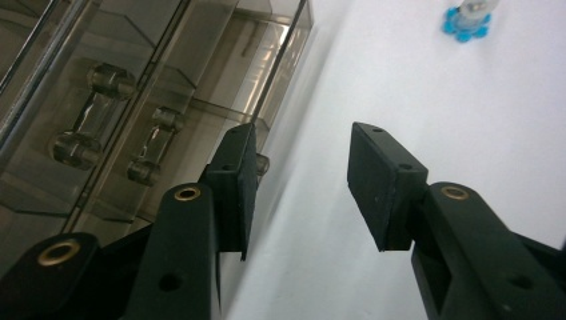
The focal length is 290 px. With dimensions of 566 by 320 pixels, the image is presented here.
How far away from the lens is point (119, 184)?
11.9 cm

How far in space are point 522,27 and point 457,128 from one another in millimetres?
72

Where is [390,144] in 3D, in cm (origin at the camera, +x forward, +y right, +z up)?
(8.8, 3.3, 0.5)

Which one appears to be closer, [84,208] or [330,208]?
[84,208]

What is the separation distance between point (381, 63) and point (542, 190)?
10.5 centimetres

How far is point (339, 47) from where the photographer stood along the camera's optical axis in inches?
7.12

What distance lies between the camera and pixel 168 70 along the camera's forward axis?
125 mm

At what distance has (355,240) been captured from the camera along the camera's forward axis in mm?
150

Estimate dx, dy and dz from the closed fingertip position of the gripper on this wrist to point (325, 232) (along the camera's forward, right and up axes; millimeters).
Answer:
(47, 18, -43)

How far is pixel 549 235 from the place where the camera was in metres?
0.135

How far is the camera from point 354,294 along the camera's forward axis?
0.144 metres

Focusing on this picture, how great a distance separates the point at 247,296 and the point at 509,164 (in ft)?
0.496

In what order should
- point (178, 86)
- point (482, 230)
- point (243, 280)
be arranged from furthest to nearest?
point (243, 280) > point (178, 86) > point (482, 230)

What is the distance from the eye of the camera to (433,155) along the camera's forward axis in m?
0.154

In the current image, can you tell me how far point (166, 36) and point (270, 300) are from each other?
0.442 feet

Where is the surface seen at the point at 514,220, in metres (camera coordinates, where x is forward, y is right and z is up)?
(0.139, 0.112, -0.029)

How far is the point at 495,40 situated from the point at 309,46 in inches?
4.21

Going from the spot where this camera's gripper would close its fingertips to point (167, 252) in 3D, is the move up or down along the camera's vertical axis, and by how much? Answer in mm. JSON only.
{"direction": "down", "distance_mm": 23}

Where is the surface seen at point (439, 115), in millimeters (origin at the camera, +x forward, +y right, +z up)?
(159, 86, 25)

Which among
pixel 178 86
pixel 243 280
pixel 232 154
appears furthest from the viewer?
pixel 243 280

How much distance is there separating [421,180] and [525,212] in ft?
0.343

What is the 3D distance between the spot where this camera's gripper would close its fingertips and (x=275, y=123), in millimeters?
72

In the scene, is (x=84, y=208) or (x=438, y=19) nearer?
(x=84, y=208)

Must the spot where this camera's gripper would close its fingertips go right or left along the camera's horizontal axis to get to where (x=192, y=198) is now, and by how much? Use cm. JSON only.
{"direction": "left", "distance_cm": 2.8}

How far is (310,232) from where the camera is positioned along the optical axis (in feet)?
0.511

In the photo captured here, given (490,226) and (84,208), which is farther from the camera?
(84,208)

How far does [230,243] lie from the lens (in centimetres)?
8.5
